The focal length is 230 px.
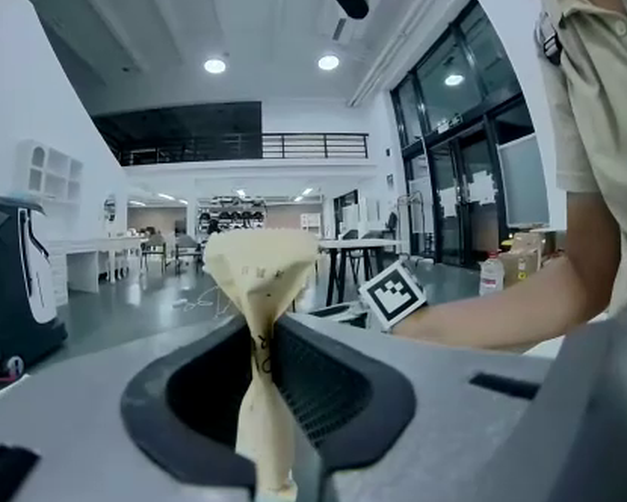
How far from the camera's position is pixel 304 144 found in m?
6.262

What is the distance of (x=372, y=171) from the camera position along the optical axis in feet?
21.527

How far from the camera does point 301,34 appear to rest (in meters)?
4.134

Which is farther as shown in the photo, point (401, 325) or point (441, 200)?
point (441, 200)

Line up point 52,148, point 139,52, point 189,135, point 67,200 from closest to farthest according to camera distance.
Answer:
point 52,148 < point 67,200 < point 139,52 < point 189,135

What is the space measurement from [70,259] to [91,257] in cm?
37.1

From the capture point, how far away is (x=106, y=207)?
293.2 centimetres

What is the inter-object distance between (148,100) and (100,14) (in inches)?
114.90

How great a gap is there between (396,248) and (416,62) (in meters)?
4.595

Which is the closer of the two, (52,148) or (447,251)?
(52,148)

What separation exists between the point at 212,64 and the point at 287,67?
2346 mm

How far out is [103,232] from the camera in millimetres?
2884

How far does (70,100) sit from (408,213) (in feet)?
23.759

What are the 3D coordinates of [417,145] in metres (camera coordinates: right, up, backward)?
(2.578, 2.361, -5.031)

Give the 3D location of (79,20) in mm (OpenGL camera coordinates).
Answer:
(-5107, 5152, -1692)

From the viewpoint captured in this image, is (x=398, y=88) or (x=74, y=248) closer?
(x=74, y=248)

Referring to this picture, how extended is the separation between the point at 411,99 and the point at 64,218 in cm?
747.9

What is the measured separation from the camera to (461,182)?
4.066 meters

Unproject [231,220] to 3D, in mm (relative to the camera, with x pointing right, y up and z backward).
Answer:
(-2229, 819, -5965)

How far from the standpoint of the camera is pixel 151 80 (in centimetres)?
451.0

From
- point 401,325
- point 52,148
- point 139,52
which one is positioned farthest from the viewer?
point 139,52

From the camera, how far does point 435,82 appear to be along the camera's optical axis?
4093mm

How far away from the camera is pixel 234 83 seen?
5259mm
